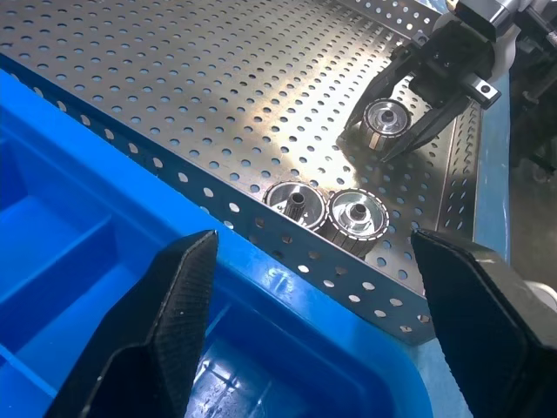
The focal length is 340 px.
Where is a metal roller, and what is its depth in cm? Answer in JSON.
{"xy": [359, 217], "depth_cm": 19.2}
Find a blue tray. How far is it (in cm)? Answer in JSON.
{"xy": [316, 350], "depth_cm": 10.9}
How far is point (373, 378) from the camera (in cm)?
10.1
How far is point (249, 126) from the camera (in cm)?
24.7
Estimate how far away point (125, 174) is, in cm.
11.8
